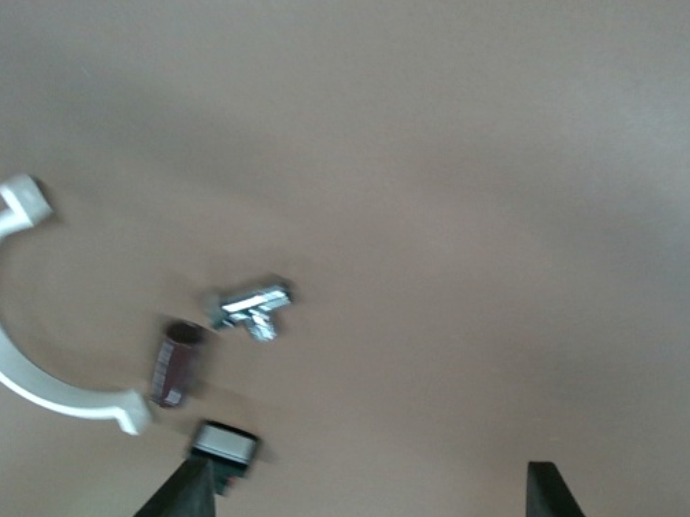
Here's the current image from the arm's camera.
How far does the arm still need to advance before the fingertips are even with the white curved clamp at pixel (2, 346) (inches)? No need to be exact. about 9 in
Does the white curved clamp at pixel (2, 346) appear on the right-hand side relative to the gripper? no
